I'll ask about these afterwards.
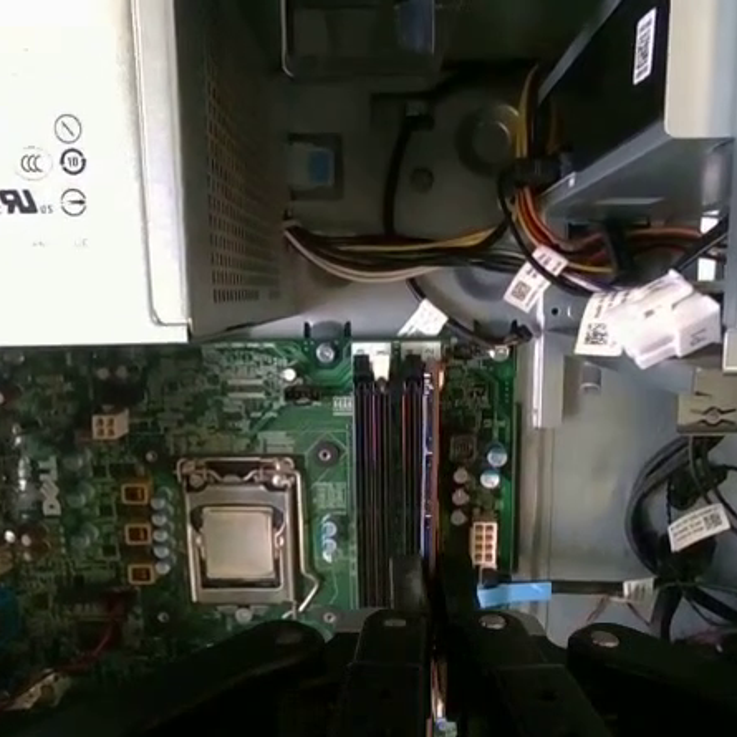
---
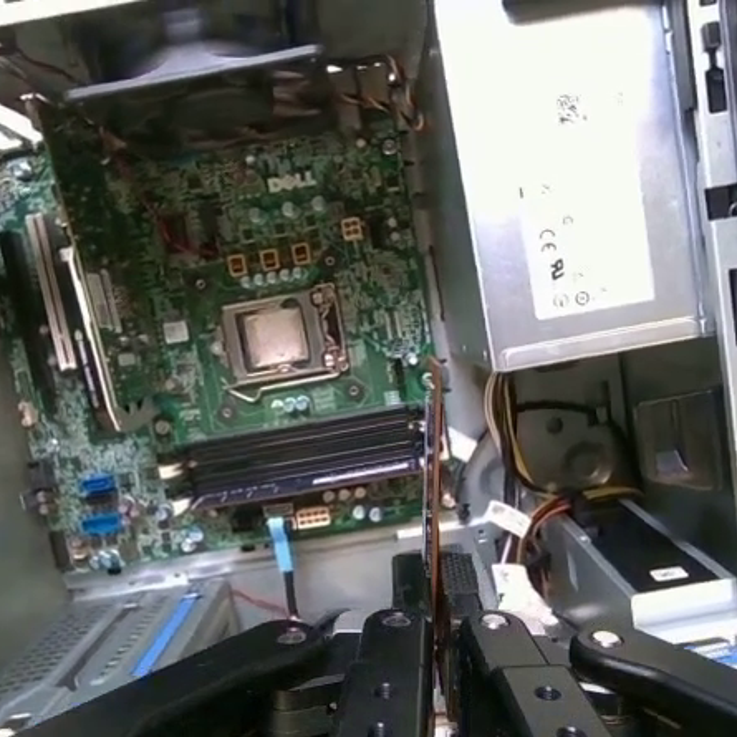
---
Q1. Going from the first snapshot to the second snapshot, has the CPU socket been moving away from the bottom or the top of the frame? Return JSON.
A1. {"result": "the bottom"}

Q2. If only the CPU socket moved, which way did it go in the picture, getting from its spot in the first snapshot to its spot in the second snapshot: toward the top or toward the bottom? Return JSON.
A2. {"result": "toward the top"}

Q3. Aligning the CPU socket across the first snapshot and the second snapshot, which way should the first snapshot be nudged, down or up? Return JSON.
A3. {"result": "up"}

